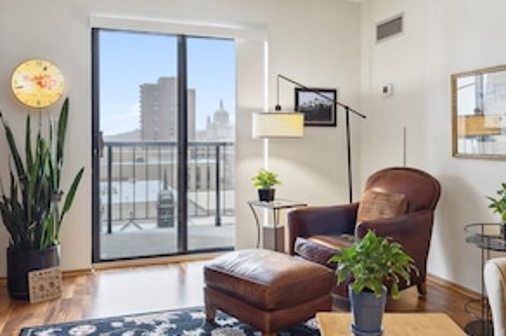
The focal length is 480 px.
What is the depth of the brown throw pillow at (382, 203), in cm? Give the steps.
Edges: (358, 206), (407, 200)
Actual size ≈ 36.9 cm
Apparent size = sqrt((407 - 358)^2 + (206 - 200)^2) = 49 px
Distance from the camera = focal length * actual size / apparent size = 480 * 36.9 / 49 = 361.5 cm
